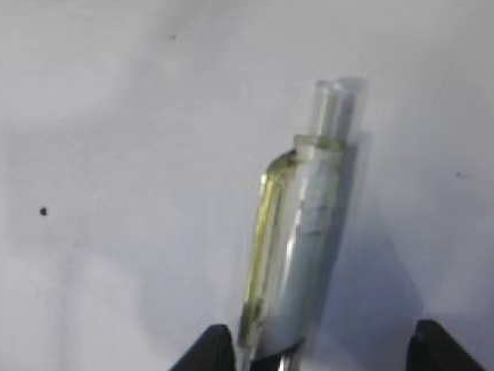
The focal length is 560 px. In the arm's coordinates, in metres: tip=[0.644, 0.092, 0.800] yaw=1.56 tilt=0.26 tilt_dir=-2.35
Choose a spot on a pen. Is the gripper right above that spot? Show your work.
Pen: at (302, 181)
Spot straight below the gripper: (318, 335)
Error right in the picture ≈ -0.003 m
Error up in the picture ≈ 0.035 m
Picture right, in the arm's axes = (cos(yaw), sin(yaw)) = (cos(1.56), sin(1.56)) = (0.011, 1.000)
Picture up, in the arm's axes = (-sin(yaw), cos(yaw)) = (-1.000, 0.011)
Move = error right × picture right + error up × picture up = -0.003 × (0.011, 1.000) + 0.035 × (-1.000, 0.011) = (-0.035, -0.003) m
New position = tip + move = (0.644, 0.092) + (-0.035, -0.003) = (0.609, 0.089) m
Length of the move = √((-0.035)² + (-0.003)²) = 0.035 m
Lined up (within 0.02 m)? 0.035 ≥ 0.02, so no
